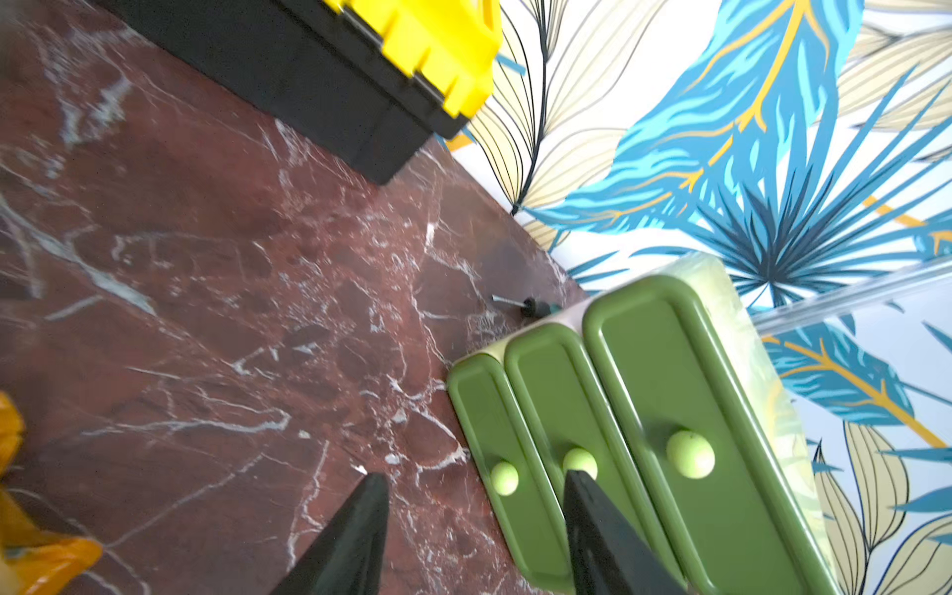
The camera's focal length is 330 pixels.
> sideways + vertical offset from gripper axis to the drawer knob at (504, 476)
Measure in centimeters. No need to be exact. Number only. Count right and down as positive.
(+3, +17)
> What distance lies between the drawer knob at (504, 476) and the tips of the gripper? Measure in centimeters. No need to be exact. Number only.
21
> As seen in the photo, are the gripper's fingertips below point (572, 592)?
no
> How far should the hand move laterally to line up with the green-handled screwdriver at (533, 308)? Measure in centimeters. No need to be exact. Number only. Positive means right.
+8
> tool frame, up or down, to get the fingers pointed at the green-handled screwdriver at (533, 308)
down
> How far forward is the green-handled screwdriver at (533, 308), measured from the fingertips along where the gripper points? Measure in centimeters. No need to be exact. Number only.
34
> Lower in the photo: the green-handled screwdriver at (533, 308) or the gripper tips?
the gripper tips
